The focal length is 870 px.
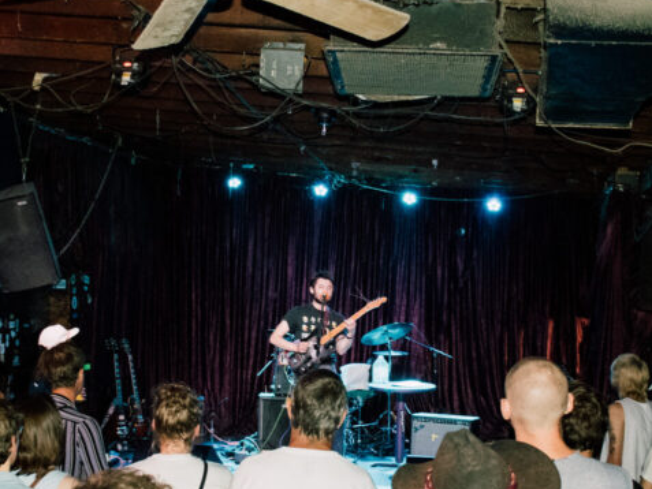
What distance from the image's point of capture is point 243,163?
10.2 meters

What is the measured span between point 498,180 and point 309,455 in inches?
310

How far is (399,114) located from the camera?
6918 mm

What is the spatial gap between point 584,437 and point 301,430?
1.05m

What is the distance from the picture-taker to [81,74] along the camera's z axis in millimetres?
5971

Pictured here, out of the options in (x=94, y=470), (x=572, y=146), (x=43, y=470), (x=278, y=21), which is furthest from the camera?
(x=572, y=146)

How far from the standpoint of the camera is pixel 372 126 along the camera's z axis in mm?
7222

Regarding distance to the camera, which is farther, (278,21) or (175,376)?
(175,376)

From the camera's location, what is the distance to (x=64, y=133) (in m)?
8.54

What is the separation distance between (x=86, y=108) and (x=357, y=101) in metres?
2.26

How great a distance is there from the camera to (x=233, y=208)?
11.6 m

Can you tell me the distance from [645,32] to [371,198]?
807 cm

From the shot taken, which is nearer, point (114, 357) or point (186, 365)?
point (114, 357)

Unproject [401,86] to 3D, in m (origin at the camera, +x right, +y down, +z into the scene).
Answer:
(0.43, -0.91, 5.19)

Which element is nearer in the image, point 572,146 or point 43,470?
point 43,470

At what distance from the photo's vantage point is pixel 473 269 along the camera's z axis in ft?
38.8

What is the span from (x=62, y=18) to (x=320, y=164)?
4745 mm

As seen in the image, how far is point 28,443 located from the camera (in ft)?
9.35

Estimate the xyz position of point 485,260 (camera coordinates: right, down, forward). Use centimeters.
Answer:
(211, 22, 1180)

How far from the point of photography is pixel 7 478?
2.66m

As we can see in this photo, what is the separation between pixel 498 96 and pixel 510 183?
467cm

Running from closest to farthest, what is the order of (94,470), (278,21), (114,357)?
(94,470), (278,21), (114,357)

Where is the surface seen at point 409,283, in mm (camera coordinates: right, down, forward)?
(1107, 534, 11822)
